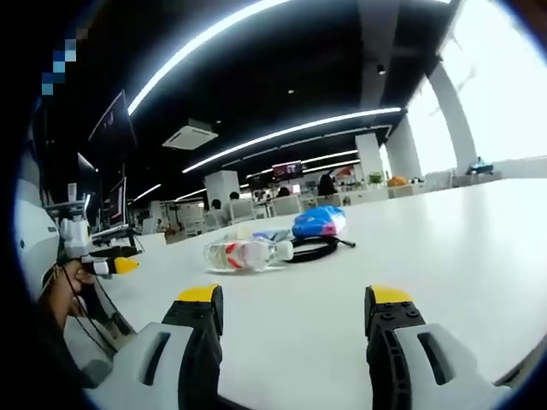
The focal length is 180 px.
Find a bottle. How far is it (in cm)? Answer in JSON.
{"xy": [251, 254], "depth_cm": 30.1}
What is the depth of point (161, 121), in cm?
248.0
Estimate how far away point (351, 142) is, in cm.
499.4
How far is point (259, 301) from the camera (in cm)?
19.7
